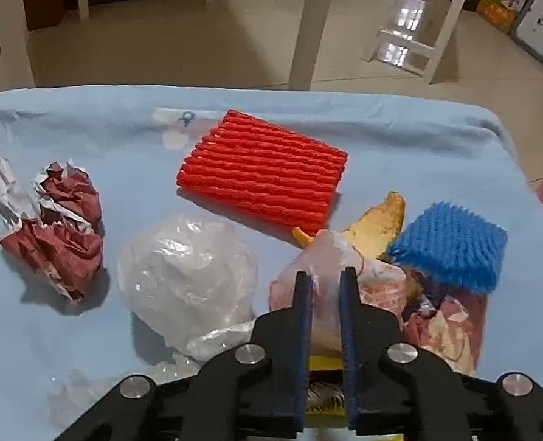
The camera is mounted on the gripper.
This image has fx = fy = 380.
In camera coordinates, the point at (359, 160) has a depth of 25.7 centimetres.
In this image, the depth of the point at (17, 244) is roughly 15.6 centimetres.
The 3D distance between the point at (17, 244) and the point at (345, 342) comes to 16.1 centimetres.
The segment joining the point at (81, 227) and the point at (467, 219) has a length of 20.7 centimetres.
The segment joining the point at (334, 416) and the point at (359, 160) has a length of 17.2 centimetres.
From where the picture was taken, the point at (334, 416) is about 15.5 centimetres away.
